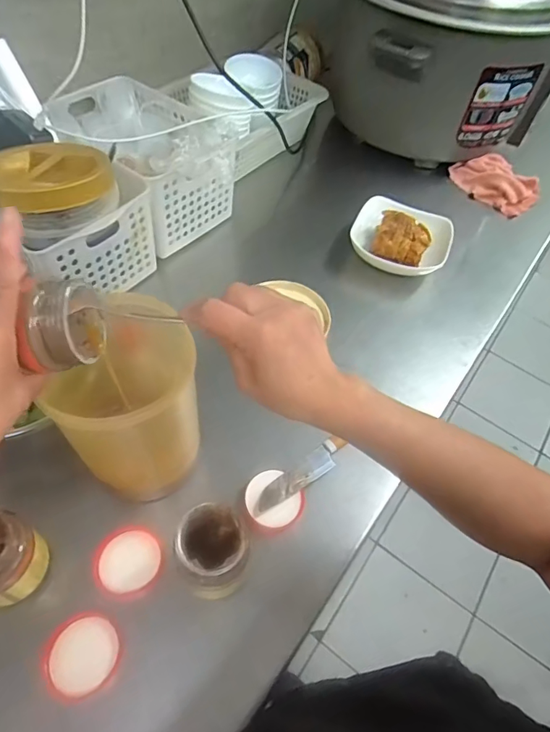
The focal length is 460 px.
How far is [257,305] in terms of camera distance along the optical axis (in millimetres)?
311

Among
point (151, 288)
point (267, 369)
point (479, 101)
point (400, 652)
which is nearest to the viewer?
point (267, 369)

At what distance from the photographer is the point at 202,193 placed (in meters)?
0.679

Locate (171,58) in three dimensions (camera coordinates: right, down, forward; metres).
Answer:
(-0.196, -0.581, 0.871)

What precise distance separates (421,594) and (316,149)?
1.140 m

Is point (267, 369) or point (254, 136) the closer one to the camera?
point (267, 369)

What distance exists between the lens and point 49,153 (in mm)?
546

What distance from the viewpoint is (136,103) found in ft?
2.337

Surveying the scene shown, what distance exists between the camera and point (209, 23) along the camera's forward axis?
811 mm

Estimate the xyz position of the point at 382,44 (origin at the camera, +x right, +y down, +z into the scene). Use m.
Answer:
(0.170, -0.512, 0.732)

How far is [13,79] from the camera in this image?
57.9 centimetres

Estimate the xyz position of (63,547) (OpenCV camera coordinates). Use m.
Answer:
(-0.237, 0.204, 0.516)

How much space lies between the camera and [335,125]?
3.179 ft

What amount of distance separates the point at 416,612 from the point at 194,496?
95.2 cm

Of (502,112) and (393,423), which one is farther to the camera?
(502,112)

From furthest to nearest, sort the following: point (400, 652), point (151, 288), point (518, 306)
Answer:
point (518, 306) > point (400, 652) > point (151, 288)

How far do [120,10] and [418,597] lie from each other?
1409 mm

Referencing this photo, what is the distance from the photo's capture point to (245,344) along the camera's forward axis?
0.982ft

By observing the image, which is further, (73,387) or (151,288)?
(151,288)

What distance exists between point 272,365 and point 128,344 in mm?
255

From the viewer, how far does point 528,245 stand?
2.650 ft

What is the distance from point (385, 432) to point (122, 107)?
700 mm

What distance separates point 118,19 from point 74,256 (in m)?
0.447
